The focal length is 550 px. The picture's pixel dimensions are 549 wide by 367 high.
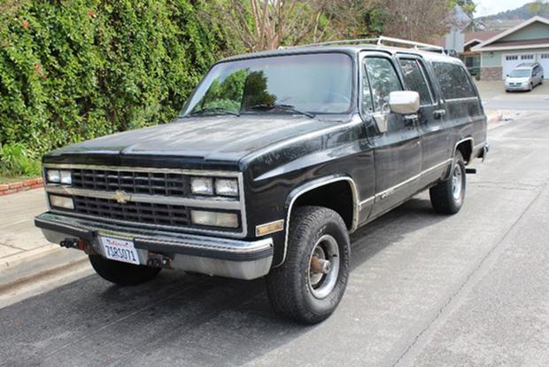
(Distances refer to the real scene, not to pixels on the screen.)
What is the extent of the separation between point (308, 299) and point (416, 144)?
2.27m

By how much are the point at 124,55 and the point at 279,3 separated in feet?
13.0

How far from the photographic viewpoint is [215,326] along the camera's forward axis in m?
3.98

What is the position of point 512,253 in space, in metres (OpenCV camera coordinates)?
(2.27, 0.66, 5.30)

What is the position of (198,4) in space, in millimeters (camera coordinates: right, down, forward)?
(-1727, -4071, 12648)

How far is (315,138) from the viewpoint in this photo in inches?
152

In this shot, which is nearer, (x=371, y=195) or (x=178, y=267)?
(x=178, y=267)

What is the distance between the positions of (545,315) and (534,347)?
1.77ft

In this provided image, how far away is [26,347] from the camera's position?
12.5 feet

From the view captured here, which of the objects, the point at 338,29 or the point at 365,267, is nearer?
the point at 365,267

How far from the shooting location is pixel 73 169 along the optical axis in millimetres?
4074

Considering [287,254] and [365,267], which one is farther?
[365,267]

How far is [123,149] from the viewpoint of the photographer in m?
3.82

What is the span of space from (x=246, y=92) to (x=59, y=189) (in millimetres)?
1782

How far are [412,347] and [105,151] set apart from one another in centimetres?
244

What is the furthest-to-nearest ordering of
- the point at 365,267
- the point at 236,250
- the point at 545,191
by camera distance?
the point at 545,191 > the point at 365,267 > the point at 236,250

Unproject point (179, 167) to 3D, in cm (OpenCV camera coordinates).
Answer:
(-59, -10, 345)

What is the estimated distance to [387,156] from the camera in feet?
15.6

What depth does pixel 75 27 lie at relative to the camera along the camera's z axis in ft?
30.8

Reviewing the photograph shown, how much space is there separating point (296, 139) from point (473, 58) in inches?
2182

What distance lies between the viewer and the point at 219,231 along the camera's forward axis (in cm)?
341

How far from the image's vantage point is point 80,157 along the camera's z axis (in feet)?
13.1

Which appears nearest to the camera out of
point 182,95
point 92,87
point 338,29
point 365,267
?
point 365,267
